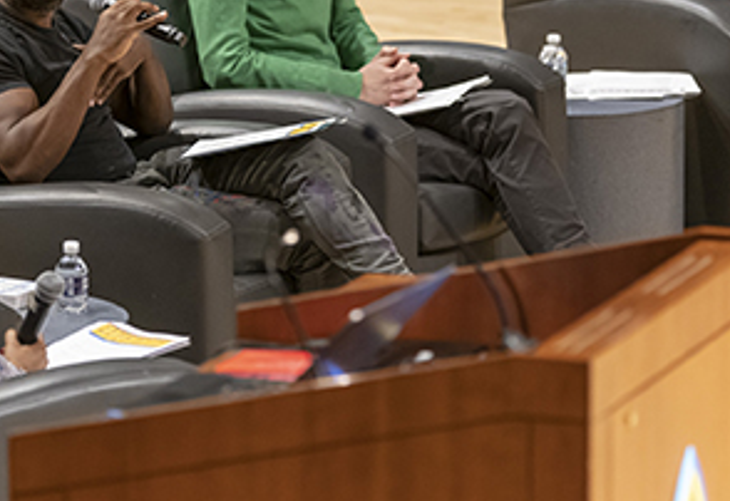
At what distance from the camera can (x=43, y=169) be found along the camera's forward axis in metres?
6.02

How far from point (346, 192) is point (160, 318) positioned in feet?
2.36

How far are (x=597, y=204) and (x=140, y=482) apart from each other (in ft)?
17.2

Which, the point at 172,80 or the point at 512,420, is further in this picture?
the point at 172,80

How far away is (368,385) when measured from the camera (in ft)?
8.41

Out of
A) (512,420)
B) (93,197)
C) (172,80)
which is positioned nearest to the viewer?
(512,420)

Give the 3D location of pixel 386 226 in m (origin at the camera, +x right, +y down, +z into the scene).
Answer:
(0.04, -0.04, 6.74)

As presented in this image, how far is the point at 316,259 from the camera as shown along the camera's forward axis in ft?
21.6

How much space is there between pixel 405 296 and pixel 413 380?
153 mm

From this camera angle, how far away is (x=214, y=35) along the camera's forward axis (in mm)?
7049

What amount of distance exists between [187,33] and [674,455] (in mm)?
4515

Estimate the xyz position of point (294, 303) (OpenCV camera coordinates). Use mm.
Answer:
(-58, 44, 3150)

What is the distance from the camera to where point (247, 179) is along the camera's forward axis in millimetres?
6568

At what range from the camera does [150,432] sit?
2.68 metres

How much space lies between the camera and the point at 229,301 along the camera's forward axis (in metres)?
5.94

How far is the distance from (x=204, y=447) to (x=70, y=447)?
0.13 meters

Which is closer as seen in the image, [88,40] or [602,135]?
[88,40]

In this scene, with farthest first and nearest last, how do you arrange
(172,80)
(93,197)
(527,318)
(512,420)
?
1. (172,80)
2. (93,197)
3. (527,318)
4. (512,420)

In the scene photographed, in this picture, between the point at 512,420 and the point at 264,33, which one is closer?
the point at 512,420

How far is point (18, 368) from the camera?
4.89m

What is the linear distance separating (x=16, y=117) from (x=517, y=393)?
353cm

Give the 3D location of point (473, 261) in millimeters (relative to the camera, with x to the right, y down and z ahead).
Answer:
(79, 8, 2781)

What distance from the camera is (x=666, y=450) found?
270 centimetres
